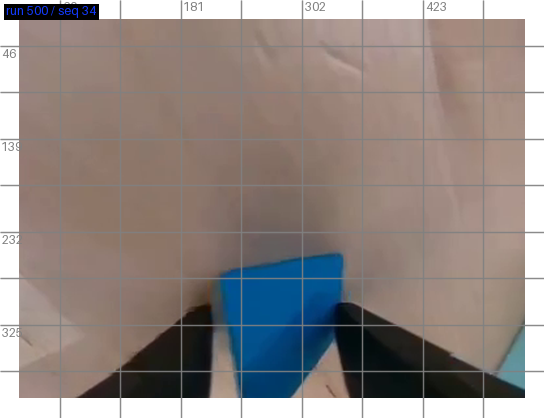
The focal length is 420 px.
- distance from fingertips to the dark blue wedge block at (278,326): 1.6 centimeters.
